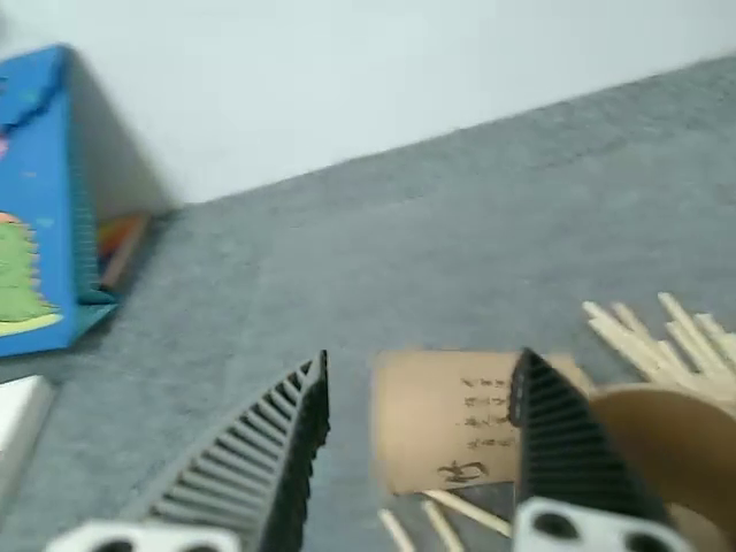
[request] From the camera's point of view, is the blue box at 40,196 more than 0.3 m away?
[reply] Yep.
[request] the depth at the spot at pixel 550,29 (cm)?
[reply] 45.0 cm.
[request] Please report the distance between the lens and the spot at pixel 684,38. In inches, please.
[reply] 17.7 in.
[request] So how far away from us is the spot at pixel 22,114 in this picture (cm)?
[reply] 44.2 cm.
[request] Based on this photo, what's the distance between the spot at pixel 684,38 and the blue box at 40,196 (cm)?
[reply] 56.5 cm.
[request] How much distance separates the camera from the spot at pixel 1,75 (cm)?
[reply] 45.5 cm.
